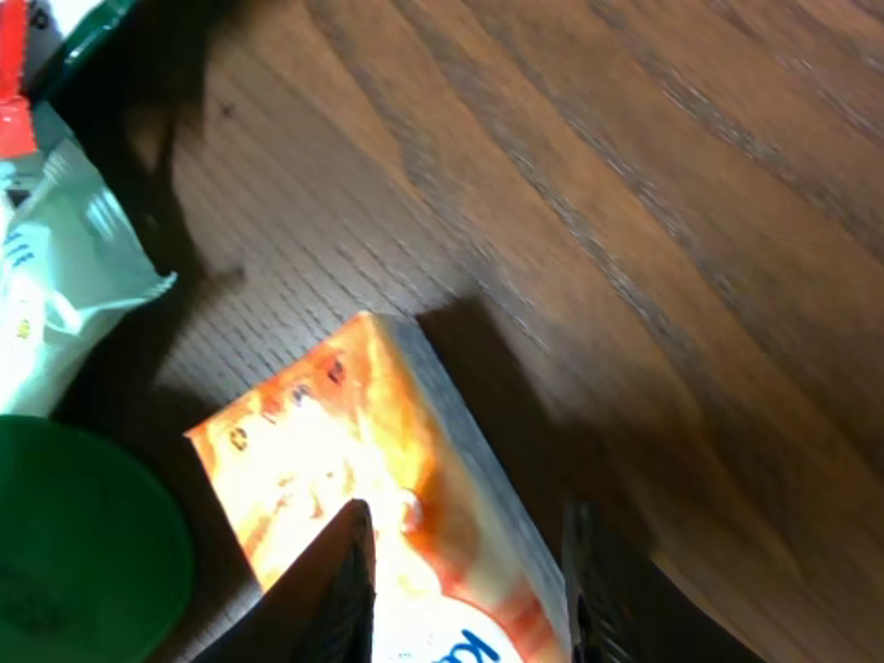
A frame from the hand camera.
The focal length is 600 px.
1. Give the horizontal offset in the image from the fingertips to the green-lidded container at pixel (32, 555). Give it in mm. Format: JSON Count left as positive.
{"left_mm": 85}
2. Give the horizontal offset in the image from the fingertips to the packet at pixel (352, 430). Give it in mm. Format: JSON Count left as positive.
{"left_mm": 18}
3. Along the viewing direction, how far away is the green-lidded container at pixel (32, 555)? Give it in mm. Format: JSON
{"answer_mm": 119}
4. Along the gripper's pointing direction, how far is the fingertip plane from the packet at pixel (352, 430)? Give it in mm. Format: JSON
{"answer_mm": 19}
